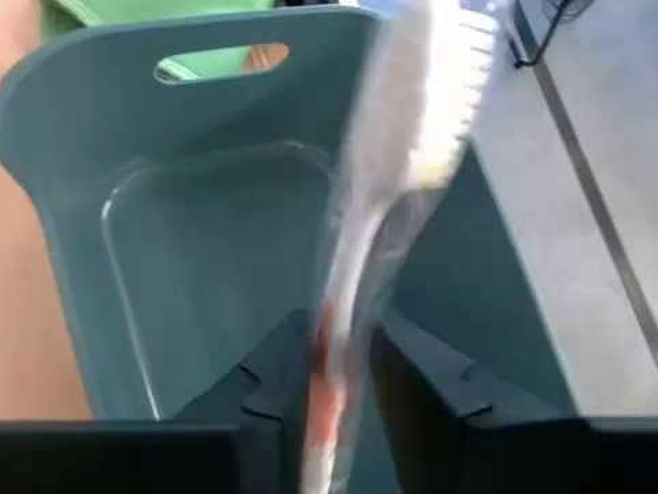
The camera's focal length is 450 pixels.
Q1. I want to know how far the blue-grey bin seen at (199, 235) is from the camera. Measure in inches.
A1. 7.5 inches or so.

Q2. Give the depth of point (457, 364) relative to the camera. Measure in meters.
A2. Depth: 0.075 meters.

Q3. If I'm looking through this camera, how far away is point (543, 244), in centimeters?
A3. I'd say 139.4 centimeters.

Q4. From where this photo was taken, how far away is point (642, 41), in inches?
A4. About 71.0 inches from the camera.

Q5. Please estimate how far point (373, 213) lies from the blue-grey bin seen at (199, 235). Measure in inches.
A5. roughly 4.6 inches

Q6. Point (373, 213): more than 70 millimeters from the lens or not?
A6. yes

